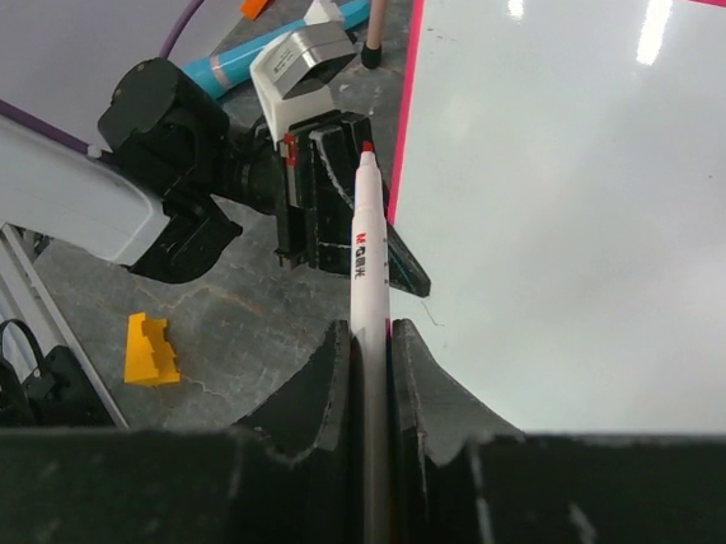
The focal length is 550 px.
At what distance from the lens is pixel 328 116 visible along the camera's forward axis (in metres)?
0.358

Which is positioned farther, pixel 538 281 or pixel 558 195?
pixel 538 281

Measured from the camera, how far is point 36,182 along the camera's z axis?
0.320 metres

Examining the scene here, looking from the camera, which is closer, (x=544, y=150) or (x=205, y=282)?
(x=544, y=150)

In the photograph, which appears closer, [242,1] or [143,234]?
[143,234]

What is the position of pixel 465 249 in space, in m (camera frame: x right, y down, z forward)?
(0.062, -0.013, 0.327)

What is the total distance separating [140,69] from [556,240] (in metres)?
0.274

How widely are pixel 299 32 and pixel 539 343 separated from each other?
221mm

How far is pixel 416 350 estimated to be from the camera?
0.115 m

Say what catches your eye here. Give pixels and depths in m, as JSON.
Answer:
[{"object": "marker", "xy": [368, 254], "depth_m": 0.147}]

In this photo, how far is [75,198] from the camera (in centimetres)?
33.7

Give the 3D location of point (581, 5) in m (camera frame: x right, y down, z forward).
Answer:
(0.095, -0.116, 0.233)

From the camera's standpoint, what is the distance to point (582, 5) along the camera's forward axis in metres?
0.233

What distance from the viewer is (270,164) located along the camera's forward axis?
1.202 feet

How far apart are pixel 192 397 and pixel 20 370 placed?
0.229 metres

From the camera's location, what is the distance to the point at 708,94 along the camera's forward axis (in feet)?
0.700

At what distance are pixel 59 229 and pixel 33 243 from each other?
40.4 cm

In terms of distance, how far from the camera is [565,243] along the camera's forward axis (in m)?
0.281
